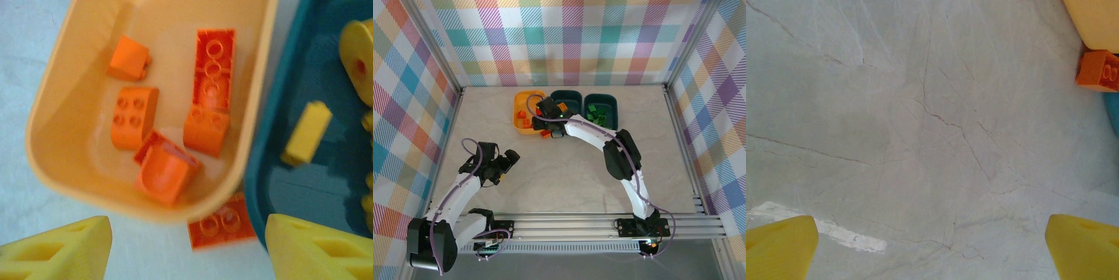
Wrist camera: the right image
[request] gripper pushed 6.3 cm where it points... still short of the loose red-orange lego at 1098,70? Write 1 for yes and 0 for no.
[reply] 1
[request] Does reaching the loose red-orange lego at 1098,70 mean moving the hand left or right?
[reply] Right.
